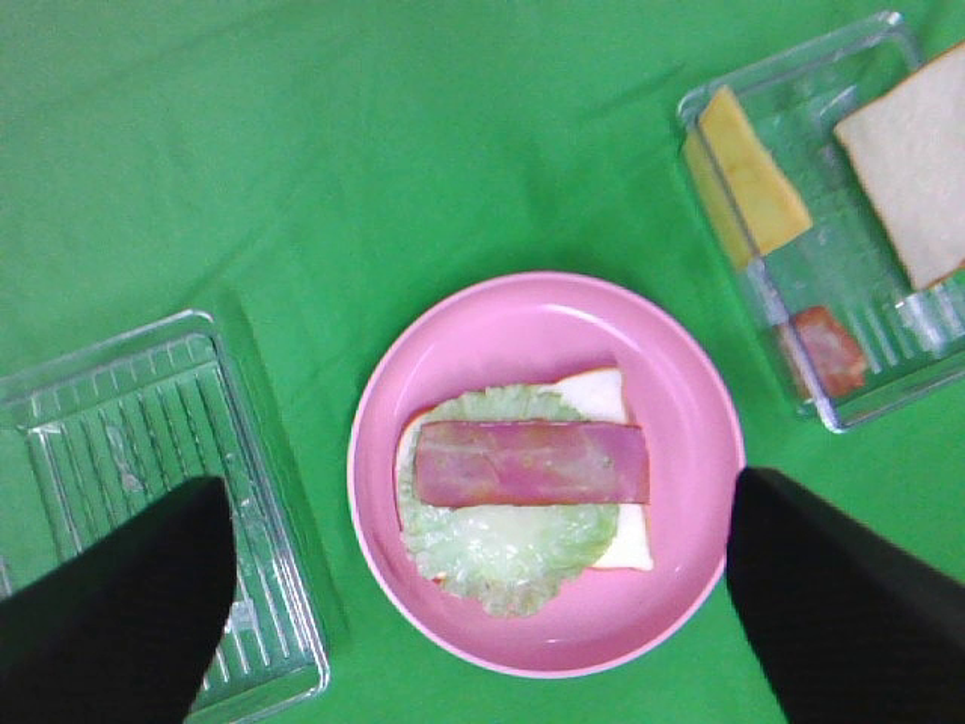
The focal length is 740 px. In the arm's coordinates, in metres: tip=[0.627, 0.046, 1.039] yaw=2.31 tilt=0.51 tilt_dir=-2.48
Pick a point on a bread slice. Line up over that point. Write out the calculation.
Bread slice: at (902, 142)
Spot straight below the gripper: (443, 466)
Gap right in the image ≈ 0.247 m
Gap up in the image ≈ 0.181 m
Image right, in the arm's axes = (cos(yaw), sin(yaw)) = (cos(2.31), sin(2.31)) = (-0.674, 0.739)
Image up, in the arm's axes = (-sin(yaw), cos(yaw)) = (-0.739, -0.674)
Move = gap right × image right + gap up × image up = 0.247 × (-0.674, 0.739) + 0.181 × (-0.739, -0.674) = (-0.300, 0.061) m
Target = tip + move = (0.627, 0.046) + (-0.300, 0.061) = (0.327, 0.107) m
Length of the move = √((-0.300)² + 0.061²) = 0.306 m
Lined up before the move (within 0.02 m)? 0.306 ≥ 0.02, so no
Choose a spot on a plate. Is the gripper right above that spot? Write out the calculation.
Plate: at (537, 325)
Spot straight below the gripper: (443, 466)
Gap right in the image ≈ 0.052 m
Gap up in the image ≈ 0.080 m
Image right, in the arm's axes = (cos(yaw), sin(yaw)) = (cos(2.31), sin(2.31)) = (-0.674, 0.739)
Image up, in the arm's axes = (-sin(yaw), cos(yaw)) = (-0.739, -0.674)
Move = gap right × image right + gap up × image up = 0.052 × (-0.674, 0.739) + 0.080 × (-0.739, -0.674) = (-0.094, -0.015) m
Target = tip + move = (0.627, 0.046) + (-0.094, -0.015) = (0.533, 0.031) m
Length of the move = √((-0.094)² + (-0.015)²) = 0.095 m
Lined up (within 0.02 m)? 0.095 ≥ 0.02, so no
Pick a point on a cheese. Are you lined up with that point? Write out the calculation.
Cheese: at (732, 157)
Spot straight below the gripper: (443, 466)
Gap right in the image ≈ 0.144 m
Gap up in the image ≈ 0.161 m
Image right, in the arm's axes = (cos(yaw), sin(yaw)) = (cos(2.31), sin(2.31)) = (-0.674, 0.739)
Image up, in the arm's axes = (-sin(yaw), cos(yaw)) = (-0.739, -0.674)
Move = gap right × image right + gap up × image up = 0.144 × (-0.674, 0.739) + 0.161 × (-0.739, -0.674) = (-0.216, -0.002) m
Target = tip + move = (0.627, 0.046) + (-0.216, -0.002) = (0.411, 0.044) m
Length of the move = √((-0.216)² + (-0.002)²) = 0.216 m
Lined up (within 0.02 m)? 0.216 ≥ 0.02, so no
